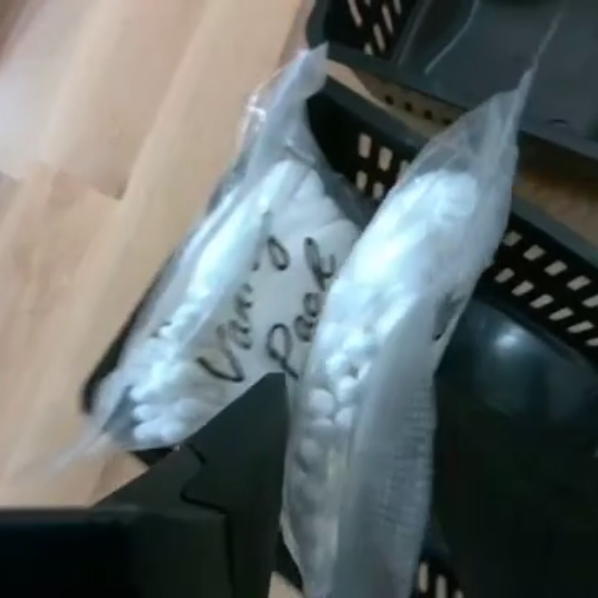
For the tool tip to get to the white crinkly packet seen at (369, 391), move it 0.1 centimeters right, 0.9 centimeters up and 1.4 centimeters back.
